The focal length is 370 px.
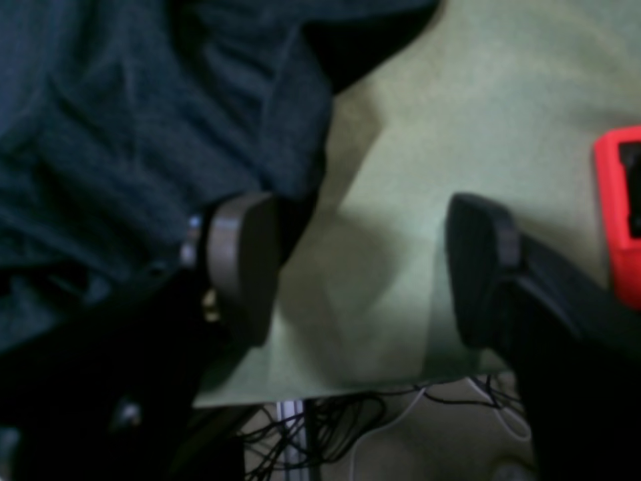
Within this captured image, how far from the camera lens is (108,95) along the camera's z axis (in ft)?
0.403

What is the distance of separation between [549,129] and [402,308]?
7.3 cm

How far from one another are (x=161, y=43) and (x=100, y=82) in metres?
0.024

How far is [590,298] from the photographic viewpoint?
6.1 centimetres

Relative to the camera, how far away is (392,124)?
0.120 meters

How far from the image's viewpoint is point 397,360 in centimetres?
11.5

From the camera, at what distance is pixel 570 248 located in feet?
0.339

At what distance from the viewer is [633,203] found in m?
0.093

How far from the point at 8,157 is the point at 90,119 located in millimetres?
25

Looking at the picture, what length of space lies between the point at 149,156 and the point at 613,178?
0.139 metres

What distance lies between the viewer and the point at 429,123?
0.119 metres

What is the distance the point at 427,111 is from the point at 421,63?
0.016 metres

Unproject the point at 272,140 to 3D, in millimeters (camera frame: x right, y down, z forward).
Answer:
(-14, -29, 108)

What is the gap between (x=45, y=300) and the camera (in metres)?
0.116

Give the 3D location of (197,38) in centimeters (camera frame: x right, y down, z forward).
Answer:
(-3.8, -6.4, 12.0)

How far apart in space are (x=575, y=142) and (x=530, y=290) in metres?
0.070

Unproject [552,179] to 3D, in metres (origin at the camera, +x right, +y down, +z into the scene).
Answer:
(0.073, -0.019, 0.107)

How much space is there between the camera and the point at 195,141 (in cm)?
11.8
